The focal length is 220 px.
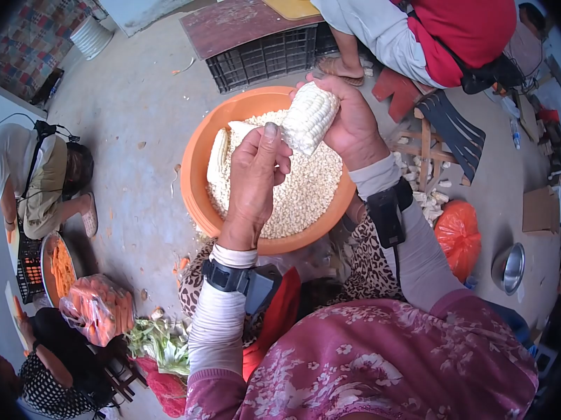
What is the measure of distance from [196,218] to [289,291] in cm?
30.4

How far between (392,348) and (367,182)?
20.1 cm

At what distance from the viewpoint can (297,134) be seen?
0.23 meters

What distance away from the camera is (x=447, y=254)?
648mm

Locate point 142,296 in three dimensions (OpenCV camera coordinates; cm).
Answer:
(-59.4, 38.1, 73.8)

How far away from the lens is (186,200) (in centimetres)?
55.5

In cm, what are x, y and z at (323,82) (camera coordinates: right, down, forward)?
(4.9, -14.6, 21.1)

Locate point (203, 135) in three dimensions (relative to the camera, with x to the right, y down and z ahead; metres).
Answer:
(-0.236, -0.229, 0.605)

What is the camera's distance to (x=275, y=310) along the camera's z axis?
399mm

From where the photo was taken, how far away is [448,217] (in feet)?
2.19

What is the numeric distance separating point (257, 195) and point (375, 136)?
0.15m

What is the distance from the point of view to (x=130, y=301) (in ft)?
2.35

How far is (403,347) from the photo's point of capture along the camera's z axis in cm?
17.2

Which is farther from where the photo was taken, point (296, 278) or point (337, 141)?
point (296, 278)

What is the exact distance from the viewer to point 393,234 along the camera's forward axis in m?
0.22

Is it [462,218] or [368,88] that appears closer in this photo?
[462,218]

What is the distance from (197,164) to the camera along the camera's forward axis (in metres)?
0.60

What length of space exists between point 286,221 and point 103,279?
84.3cm

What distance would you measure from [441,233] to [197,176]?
2.975 feet

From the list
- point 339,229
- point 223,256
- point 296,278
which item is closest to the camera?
point 223,256

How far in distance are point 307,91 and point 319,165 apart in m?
0.43

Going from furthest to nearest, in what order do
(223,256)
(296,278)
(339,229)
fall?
(339,229), (296,278), (223,256)

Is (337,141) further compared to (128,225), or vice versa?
(128,225)
